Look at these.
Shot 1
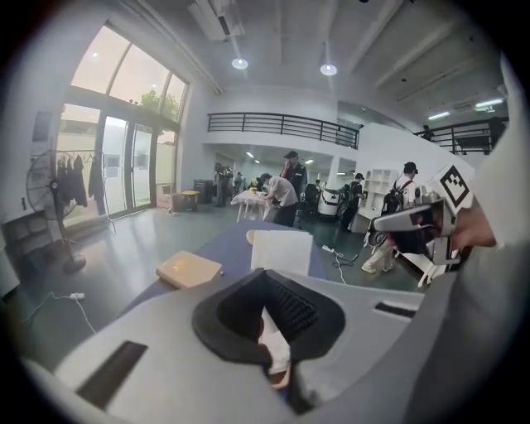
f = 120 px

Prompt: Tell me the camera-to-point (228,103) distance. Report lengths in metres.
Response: 4.32

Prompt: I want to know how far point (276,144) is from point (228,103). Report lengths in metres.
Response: 2.86

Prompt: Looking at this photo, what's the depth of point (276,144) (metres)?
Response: 4.56

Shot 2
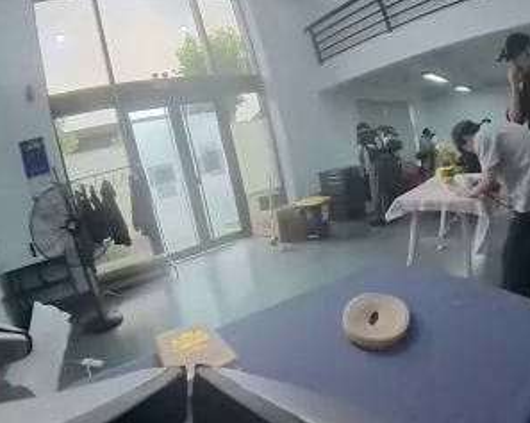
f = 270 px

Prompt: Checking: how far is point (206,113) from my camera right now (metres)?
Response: 4.17

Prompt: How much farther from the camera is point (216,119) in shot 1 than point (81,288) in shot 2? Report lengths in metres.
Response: 1.80

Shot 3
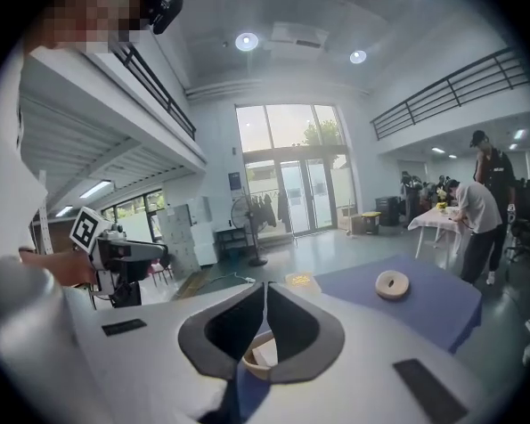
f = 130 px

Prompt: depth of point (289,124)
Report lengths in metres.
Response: 3.81

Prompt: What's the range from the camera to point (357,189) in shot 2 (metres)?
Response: 4.89

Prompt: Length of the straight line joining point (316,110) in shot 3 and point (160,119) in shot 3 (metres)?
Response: 4.71

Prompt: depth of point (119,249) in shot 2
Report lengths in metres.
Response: 3.33

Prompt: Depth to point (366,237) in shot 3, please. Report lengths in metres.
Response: 2.96

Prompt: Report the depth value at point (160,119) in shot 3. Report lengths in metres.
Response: 1.40

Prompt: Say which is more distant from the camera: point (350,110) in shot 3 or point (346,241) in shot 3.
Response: point (350,110) in shot 3

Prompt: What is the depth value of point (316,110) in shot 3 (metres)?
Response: 3.89

